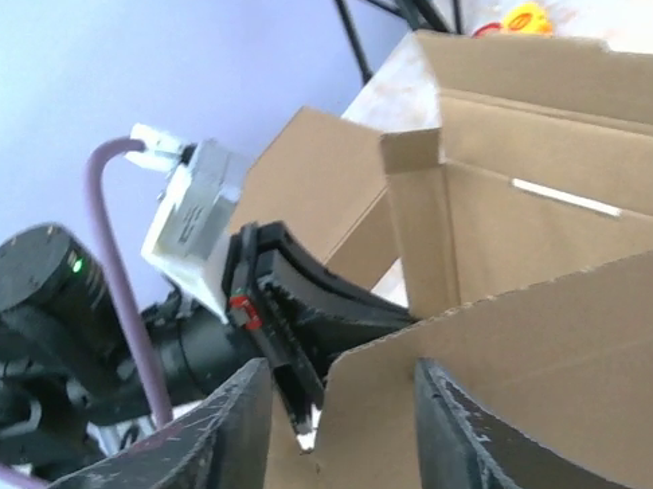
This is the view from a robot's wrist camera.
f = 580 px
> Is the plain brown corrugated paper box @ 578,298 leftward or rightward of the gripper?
right
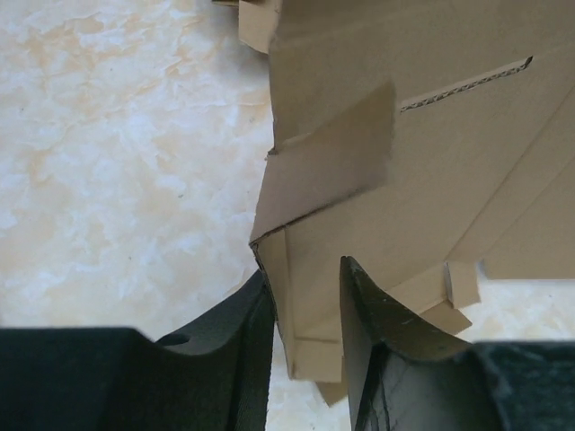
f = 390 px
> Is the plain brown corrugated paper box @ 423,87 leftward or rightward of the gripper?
right
